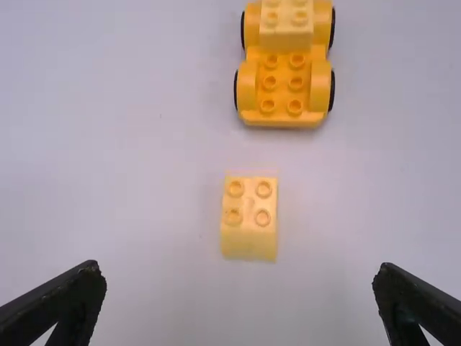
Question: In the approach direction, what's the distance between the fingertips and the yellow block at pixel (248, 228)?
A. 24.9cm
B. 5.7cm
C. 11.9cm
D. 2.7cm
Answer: B.

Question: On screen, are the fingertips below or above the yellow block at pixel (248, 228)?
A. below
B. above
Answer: A.

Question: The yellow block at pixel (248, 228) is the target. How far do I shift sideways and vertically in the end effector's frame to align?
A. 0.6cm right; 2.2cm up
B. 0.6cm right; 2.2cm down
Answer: B.

